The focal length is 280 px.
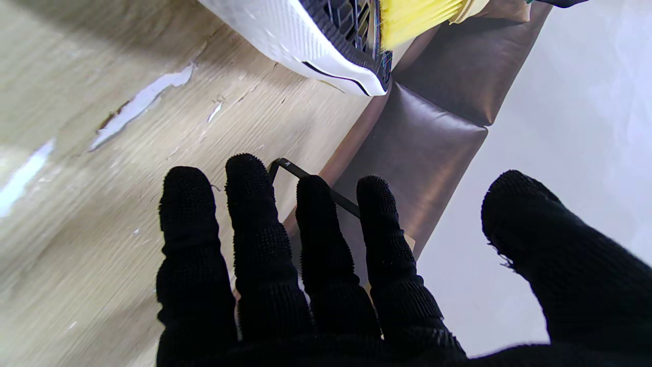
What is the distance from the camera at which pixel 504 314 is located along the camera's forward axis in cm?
41.7

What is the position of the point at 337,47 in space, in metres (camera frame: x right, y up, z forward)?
(0.002, 0.044, 0.093)

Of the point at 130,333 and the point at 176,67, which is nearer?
the point at 176,67

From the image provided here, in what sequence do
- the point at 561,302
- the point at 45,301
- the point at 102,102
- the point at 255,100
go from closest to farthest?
1. the point at 561,302
2. the point at 102,102
3. the point at 45,301
4. the point at 255,100

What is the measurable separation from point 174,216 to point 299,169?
0.686 ft

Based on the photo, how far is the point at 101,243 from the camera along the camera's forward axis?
14.7 cm

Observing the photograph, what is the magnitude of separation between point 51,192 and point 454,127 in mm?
527

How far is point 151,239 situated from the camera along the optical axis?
7.28 inches

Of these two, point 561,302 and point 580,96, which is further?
point 580,96

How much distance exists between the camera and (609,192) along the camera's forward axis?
460 millimetres

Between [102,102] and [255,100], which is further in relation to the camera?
[255,100]

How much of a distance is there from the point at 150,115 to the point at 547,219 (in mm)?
157

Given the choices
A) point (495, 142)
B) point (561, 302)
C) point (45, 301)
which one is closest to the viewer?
point (561, 302)

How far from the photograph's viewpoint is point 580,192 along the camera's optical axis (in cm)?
46.3

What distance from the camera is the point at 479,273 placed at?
435 mm

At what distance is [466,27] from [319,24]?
0.601 metres

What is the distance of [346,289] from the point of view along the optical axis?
10.0 centimetres

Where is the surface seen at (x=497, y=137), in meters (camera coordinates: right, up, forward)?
(0.294, 0.078, 0.496)

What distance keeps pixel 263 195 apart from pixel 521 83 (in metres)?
0.596

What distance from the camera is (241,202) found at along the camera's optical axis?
92mm

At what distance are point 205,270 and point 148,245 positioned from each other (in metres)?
0.135

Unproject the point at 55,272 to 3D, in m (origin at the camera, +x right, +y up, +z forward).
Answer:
(-0.133, -0.044, 0.131)

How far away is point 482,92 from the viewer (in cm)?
51.8
